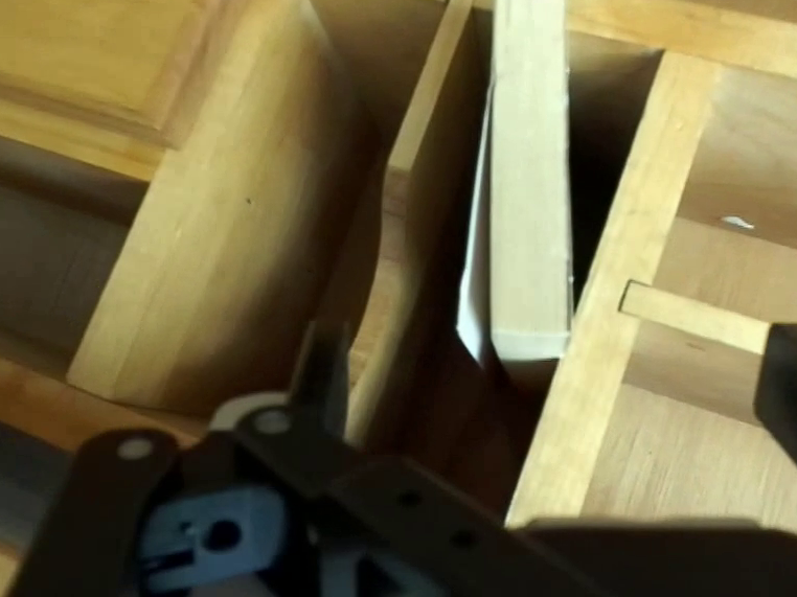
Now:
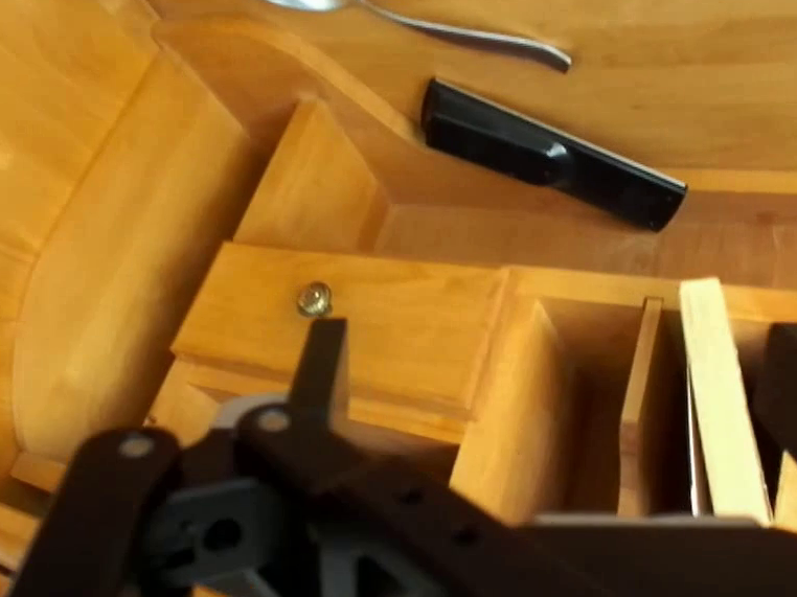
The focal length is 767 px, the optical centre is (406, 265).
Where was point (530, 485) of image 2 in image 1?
[269, 249]
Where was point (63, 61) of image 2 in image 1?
out of view
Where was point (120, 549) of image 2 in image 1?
on the gripper
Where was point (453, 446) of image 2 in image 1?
[141, 184]
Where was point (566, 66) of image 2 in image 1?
out of view
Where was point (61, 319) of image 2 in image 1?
out of view
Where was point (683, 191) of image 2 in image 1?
out of view
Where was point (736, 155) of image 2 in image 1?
out of view
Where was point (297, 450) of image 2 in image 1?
on the gripper
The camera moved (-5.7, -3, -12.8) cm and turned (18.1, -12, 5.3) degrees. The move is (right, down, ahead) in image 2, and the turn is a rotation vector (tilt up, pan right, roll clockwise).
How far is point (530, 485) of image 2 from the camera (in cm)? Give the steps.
Match in image 1: (269, 249)
Lens distortion: small
Corrected for the turn = (269, 249) rotated by (-18.1, 12, -5.3) degrees = (440, 503)
Shift in x = 440 − 530 = -90 px
Pixels from centre = 440 − 406 = 34 px
Depth = (focal length × move right − pixels from centre × move ahead) / shift = (767 × (-5.7) − 34 × (-12.8)) / (-90) = (-4371.9 − (-435.2)) / (-90) = -3936.7 / (-90) = 43.7 cm
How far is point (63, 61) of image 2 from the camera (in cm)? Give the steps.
Match in image 1: out of view, so can't triangulate
Depth by eye ≈ 52.9 cm
